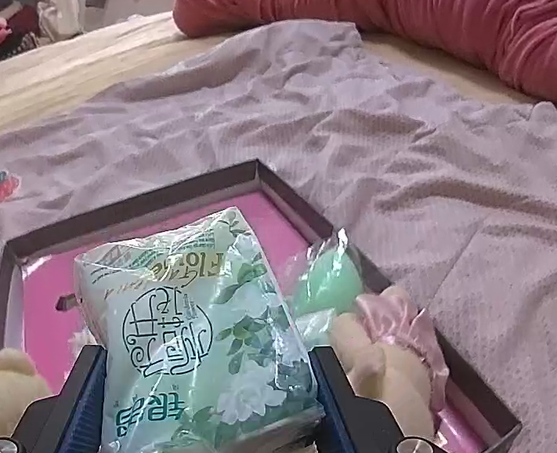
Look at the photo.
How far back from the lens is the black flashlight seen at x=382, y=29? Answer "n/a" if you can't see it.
n/a
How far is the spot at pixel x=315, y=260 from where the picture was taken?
10.2 in
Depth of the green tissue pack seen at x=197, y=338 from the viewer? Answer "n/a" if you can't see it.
4.5 in
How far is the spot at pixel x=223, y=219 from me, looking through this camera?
5.7 in
